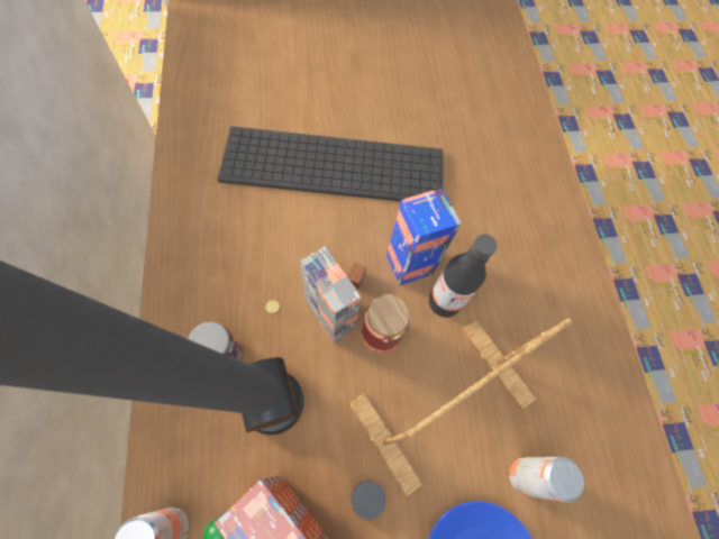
The distance from the camera to the cap at (x=369, y=500) is 66.1 cm.
The extra depth of the spot at (x=660, y=268) over the spot at (x=39, y=118) is 85.9 cm.
The spot at (x=340, y=84) and the box at (x=421, y=235) differ in depth, and the closer of them is the box at (x=421, y=235).
